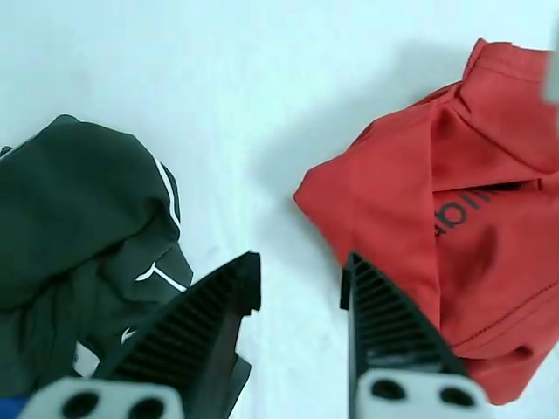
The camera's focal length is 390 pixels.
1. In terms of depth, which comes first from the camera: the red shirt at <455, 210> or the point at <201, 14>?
The red shirt at <455, 210>.
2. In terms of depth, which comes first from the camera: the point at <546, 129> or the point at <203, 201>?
The point at <546, 129>.
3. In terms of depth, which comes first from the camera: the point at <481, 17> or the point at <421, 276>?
The point at <421, 276>.
